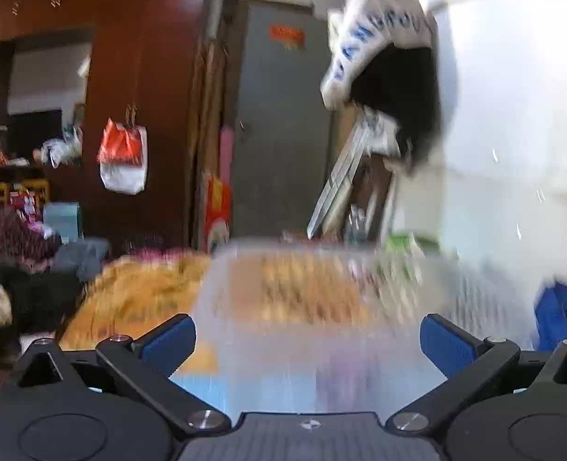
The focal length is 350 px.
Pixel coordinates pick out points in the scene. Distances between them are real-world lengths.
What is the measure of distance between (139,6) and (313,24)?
1.360 metres

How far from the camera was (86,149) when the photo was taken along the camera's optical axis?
2.117 m

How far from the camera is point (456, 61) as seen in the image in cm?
108.9

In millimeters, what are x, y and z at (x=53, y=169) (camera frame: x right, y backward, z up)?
(-1694, -2105, 449)

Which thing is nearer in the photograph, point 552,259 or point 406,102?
point 552,259

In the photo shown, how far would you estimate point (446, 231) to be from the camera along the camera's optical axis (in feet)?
3.885

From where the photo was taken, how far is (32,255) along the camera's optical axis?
1.152 m

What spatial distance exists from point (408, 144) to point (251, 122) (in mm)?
1561

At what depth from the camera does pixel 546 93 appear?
0.685 metres

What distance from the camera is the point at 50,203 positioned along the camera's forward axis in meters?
2.077

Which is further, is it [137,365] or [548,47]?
[548,47]

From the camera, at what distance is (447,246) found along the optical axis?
1172mm

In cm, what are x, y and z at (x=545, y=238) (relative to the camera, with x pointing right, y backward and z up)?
(68.1, -71.7, -1.6)

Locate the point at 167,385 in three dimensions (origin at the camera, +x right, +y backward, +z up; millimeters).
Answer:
(-28, -73, -36)

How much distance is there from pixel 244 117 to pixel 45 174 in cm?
159.7

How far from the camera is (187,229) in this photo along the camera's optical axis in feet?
7.997

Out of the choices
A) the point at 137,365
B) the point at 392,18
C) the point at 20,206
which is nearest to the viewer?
the point at 137,365

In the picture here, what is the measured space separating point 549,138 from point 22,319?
1.515 metres

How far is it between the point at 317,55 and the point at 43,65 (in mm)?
2392

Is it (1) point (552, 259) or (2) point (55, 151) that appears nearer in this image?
(1) point (552, 259)

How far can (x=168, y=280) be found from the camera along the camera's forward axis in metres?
1.124

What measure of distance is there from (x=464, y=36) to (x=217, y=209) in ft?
6.610

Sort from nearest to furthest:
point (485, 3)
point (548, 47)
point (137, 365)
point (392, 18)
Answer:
1. point (137, 365)
2. point (548, 47)
3. point (485, 3)
4. point (392, 18)
